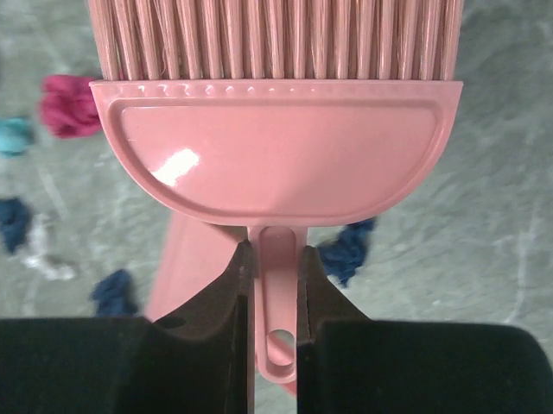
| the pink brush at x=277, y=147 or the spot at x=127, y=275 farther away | The spot at x=127, y=275 |
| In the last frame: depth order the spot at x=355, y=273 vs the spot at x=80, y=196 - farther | The spot at x=80, y=196 |
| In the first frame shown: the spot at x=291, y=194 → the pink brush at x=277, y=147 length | 15mm |
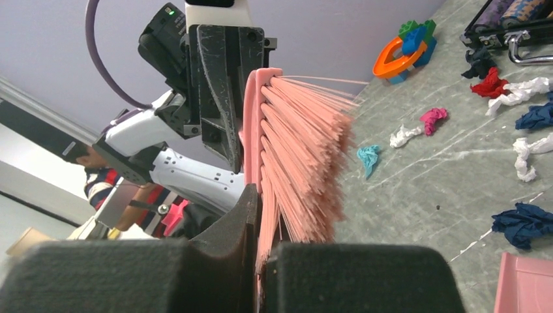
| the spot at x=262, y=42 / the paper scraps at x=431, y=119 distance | 357mm |
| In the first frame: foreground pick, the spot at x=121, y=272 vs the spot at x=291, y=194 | The spot at x=291, y=194 |
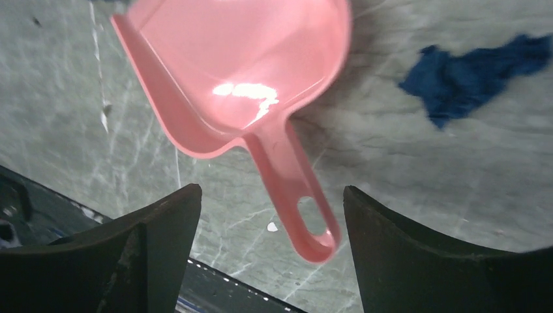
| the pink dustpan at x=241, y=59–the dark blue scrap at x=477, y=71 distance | 128mm |
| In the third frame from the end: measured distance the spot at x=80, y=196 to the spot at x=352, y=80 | 346mm |
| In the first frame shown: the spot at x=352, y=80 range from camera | 101mm |
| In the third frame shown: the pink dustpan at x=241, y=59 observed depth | 180mm |
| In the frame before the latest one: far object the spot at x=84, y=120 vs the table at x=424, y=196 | The spot at x=84, y=120 |
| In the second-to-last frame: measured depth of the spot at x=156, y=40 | 289mm |
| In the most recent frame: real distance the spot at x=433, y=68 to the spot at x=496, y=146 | 57mm |
